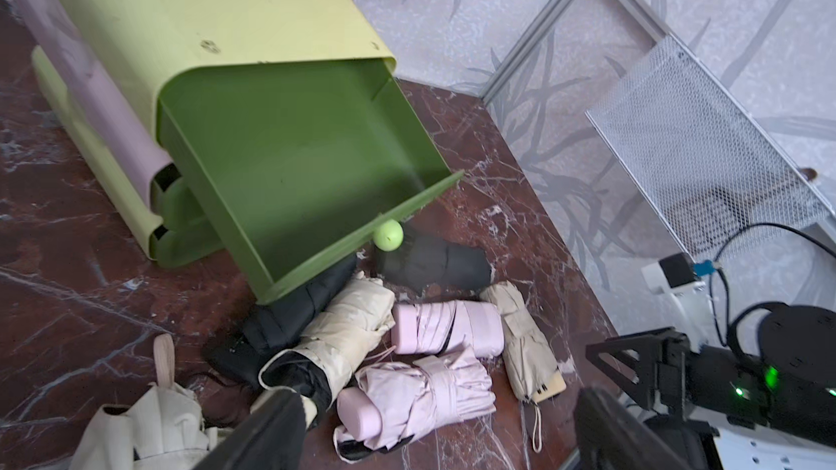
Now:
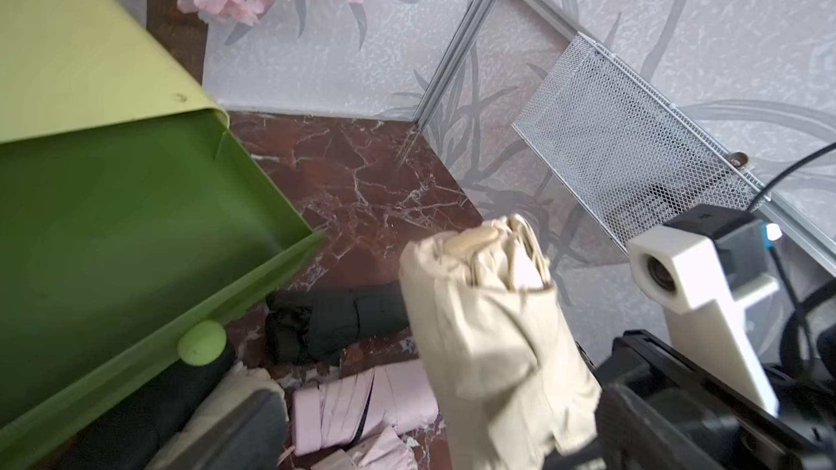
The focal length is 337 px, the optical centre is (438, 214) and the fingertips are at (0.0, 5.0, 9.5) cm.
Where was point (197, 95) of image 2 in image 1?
[383, 46]
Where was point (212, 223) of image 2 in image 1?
[372, 152]
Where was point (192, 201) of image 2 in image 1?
[358, 132]
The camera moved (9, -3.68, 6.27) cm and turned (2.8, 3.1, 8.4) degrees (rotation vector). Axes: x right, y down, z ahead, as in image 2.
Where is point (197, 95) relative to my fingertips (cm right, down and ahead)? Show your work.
Same point in image 1: (383, 46)
Lens distortion: small
Without the rotation = (383, 46) rotated by (-2.8, -3.1, -8.4) degrees = (343, 75)
Disparity in x = 343 − 197 = 146 px
Pixels from centre = 343 − 438 = -95 px
Depth = (focal length × move right − pixels from centre × move ahead) / disparity = (337 × 9 − (-95) × 6.27) / 146 = (3033 − (-595.65)) / 146 = 3628.65 / 146 = 24.9 cm
Right of the camera ≈ -17.9 cm
Down from the camera ≈ -8.3 cm
Offset = (right, down, depth) − fingertips = (-17.9, -8.3, 24.9) − (0.0, 5.0, 9.5) = (-17.9, -13.3, 15.4) cm
If I closed now, would that point be between the fingertips? no
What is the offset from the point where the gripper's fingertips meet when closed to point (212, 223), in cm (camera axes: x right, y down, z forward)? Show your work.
Same point in image 1: (372, 152)
Lens distortion: small
Without the rotation = (372, 152) rotated by (-2.8, -3.1, -8.4) degrees = (346, 180)
Disparity in x = 346 − 212 = 134 px
Pixels from centre = 346 − 438 = -92 px
Depth = (focal length × move right − pixels from centre × move ahead) / disparity = (337 × 9 − (-92) × 6.27) / 134 = (3033 − (-576.84)) / 134 = 3609.84 / 134 = 26.9 cm
Right of the camera = (x − centre x) × depth / focal length = (212 − 438) × 26.9 / 337 = -18.0 cm
Down from the camera = (y − centre y) × depth / focal length = (223 − 214) × 26.9 / 337 = 0.7 cm
Offset = (right, down, depth) − fingertips = (-18.0, 0.7, 26.9) − (0.0, 5.0, 9.5) = (-18.0, -4.3, 17.4) cm
If I closed now, would that point be between the fingertips? no
